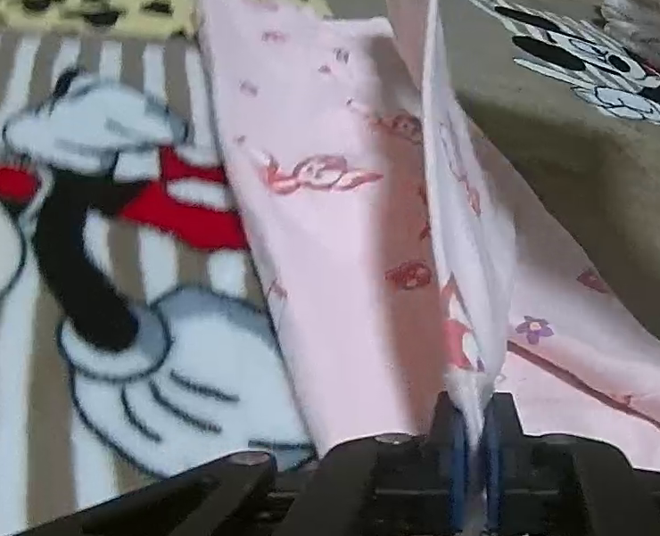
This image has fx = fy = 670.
pixel [9, 84] range from camera - 284 mm.
range to pixel [92, 158] - 249 mm.
depth to pixel [245, 246] - 226 mm.
distance camera to pixel [446, 21] - 527 mm.
pixel [591, 94] camera distance - 467 mm.
pixel [264, 268] depth estimate - 209 mm.
